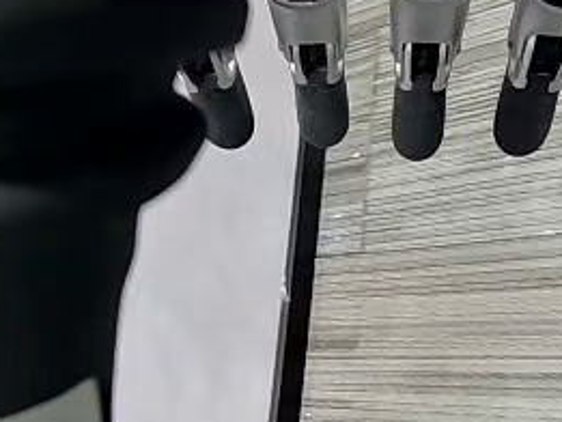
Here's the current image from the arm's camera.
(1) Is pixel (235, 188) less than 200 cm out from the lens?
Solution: Yes.
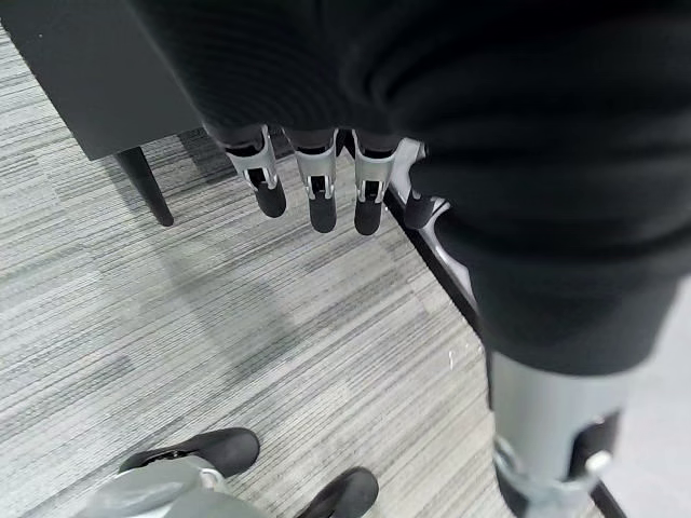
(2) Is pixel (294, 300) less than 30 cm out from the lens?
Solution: No.
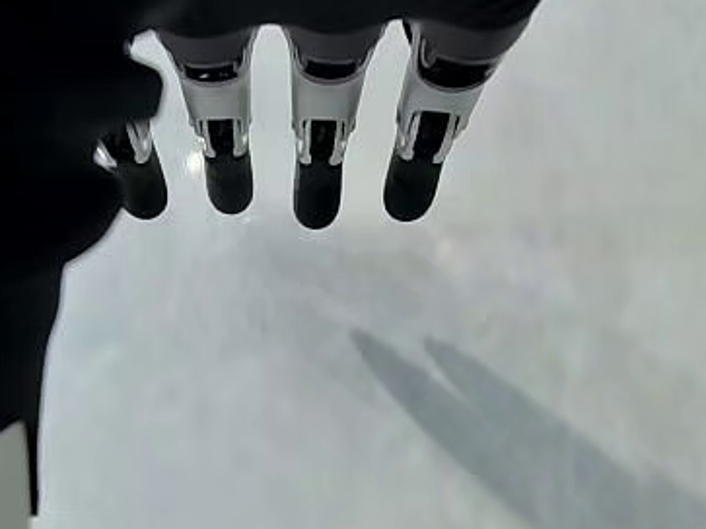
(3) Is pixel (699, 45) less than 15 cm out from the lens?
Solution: No.
